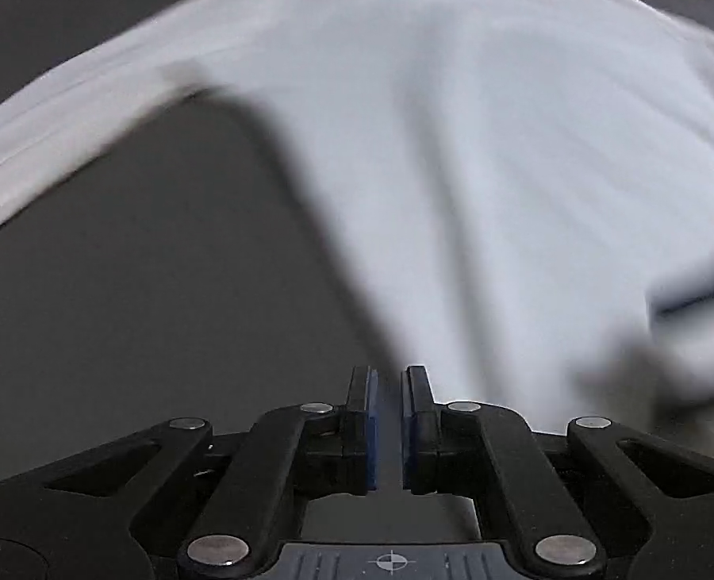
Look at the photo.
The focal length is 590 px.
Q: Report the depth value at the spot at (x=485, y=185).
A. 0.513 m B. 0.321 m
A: B
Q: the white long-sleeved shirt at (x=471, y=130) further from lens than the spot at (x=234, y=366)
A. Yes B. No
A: A
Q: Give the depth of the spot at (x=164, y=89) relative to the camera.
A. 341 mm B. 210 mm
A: A
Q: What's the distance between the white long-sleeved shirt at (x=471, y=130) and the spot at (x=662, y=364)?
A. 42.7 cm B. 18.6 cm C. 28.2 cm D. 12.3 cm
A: B
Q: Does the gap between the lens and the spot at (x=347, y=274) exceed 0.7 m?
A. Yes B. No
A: B
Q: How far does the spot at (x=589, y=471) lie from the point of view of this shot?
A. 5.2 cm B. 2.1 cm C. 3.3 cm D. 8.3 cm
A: D
